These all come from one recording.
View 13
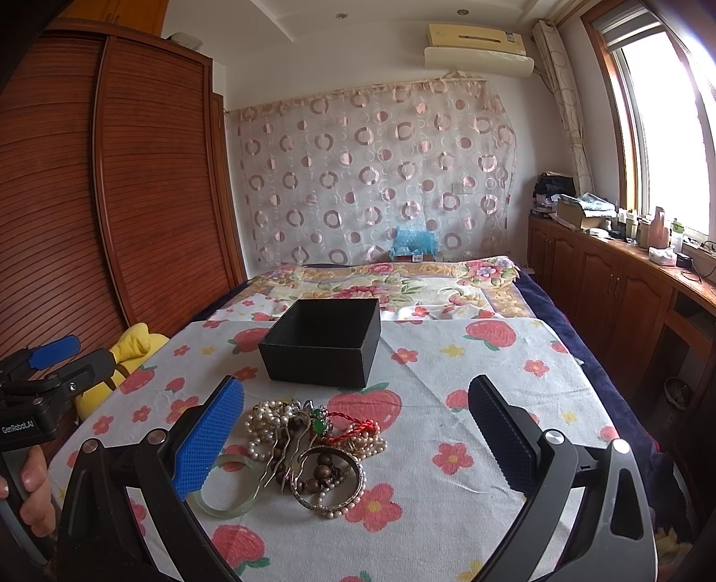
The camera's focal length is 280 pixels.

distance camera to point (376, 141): 6 feet
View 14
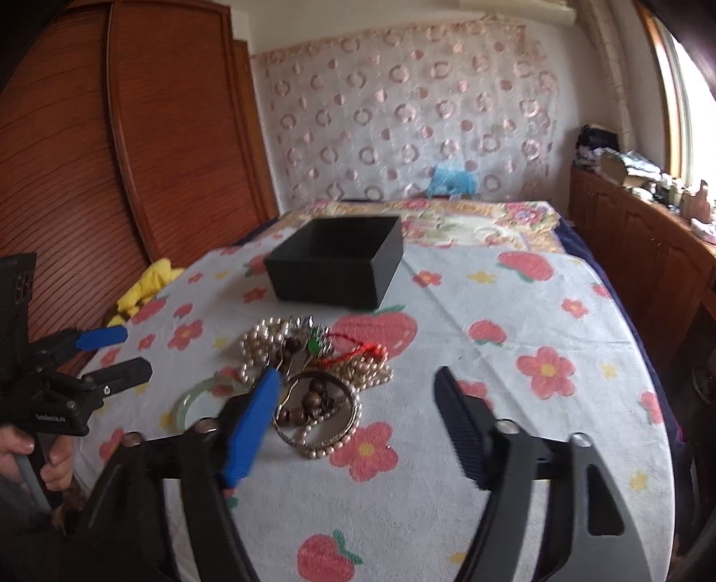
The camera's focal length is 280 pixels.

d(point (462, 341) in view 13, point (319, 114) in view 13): 7 feet
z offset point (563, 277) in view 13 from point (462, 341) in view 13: 4 feet
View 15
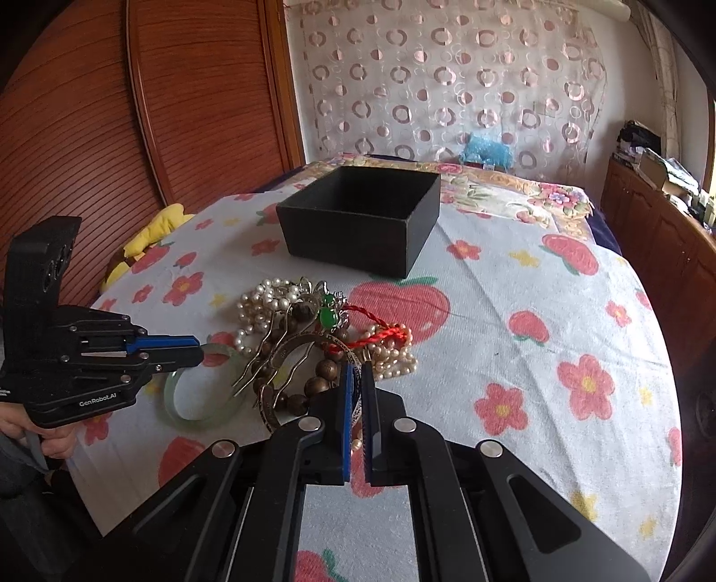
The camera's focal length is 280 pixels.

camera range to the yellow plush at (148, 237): 2 feet
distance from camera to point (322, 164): 4 feet
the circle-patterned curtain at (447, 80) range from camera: 5 feet
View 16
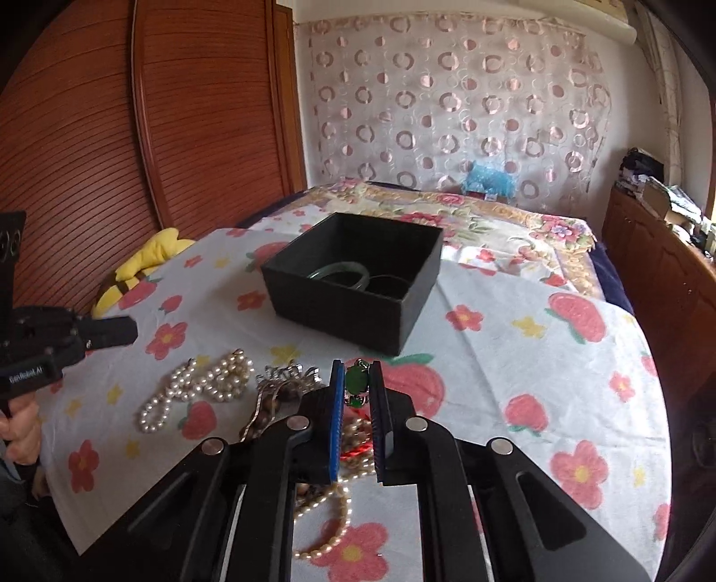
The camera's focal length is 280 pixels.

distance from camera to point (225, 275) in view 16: 1 foot
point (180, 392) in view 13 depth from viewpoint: 1 foot
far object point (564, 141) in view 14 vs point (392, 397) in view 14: point (564, 141) in view 14
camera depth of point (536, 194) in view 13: 6 feet
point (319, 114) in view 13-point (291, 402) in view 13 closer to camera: point (291, 402) in view 13
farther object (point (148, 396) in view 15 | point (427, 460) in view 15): point (148, 396) in view 15
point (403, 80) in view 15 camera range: 5 feet
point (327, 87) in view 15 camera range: 6 feet
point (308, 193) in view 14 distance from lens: 7 feet
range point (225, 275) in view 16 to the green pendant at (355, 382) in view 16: 1 foot
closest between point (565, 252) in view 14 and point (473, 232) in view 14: point (565, 252) in view 14
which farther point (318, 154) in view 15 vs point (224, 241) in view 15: point (318, 154) in view 15
